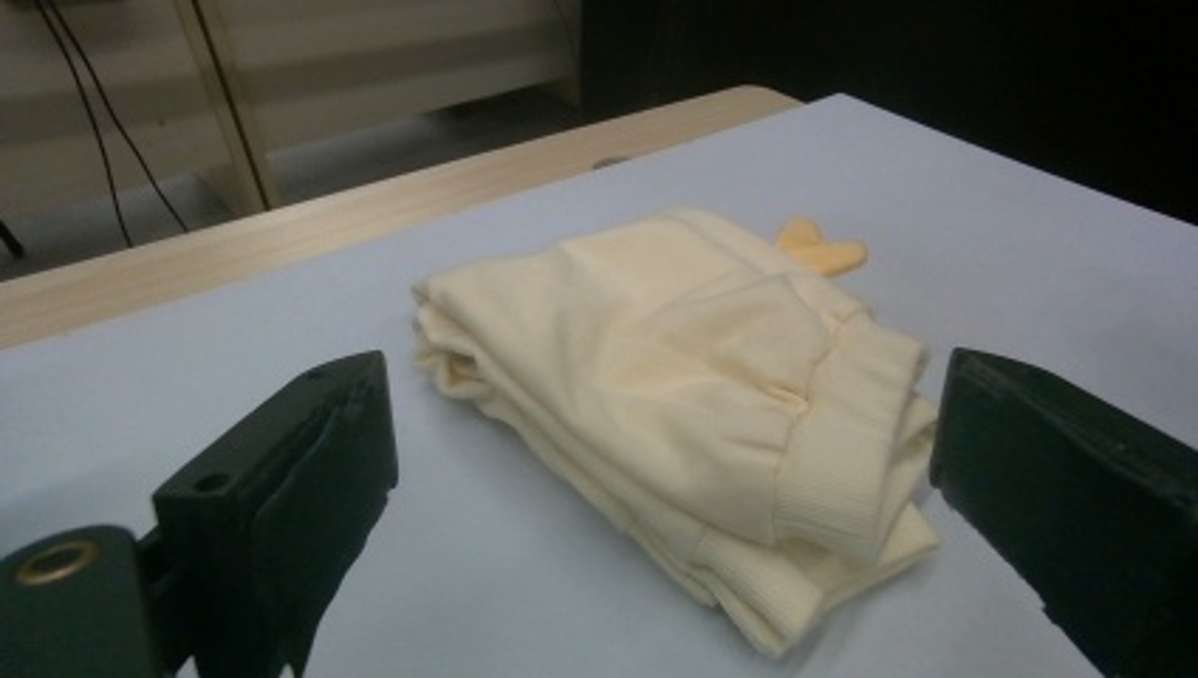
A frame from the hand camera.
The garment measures 20.2 cm across.
